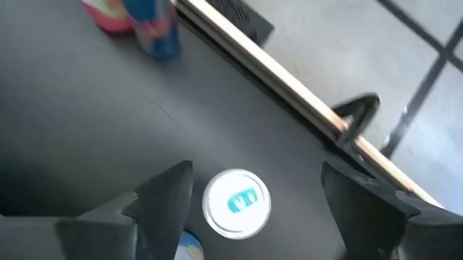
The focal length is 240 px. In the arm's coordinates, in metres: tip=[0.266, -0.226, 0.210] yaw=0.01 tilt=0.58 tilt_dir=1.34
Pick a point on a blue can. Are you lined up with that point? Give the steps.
Blue can: pixel (152, 13)
Spot straight below the gripper: (231, 175)
Error right in the picture ≈ -0.078 m
Error up in the picture ≈ 0.161 m
Picture right, in the arm's axes = (cos(yaw), sin(yaw)) = (cos(0.01), sin(0.01)) = (1.000, 0.010)
Picture up, in the arm's axes = (-sin(yaw), cos(yaw)) = (-0.010, 1.000)
Move = error right × picture right + error up × picture up = -0.078 × (1.000, 0.010) + 0.161 × (-0.010, 1.000) = (-0.080, 0.160) m
Goal = tip + move = (0.266, -0.226) + (-0.080, 0.160) = (0.186, -0.066) m
Length of the move = √((-0.080)² + 0.160²) = 0.179 m
Lined up (within 0.02 m)? 0.179 ≥ 0.02, so no
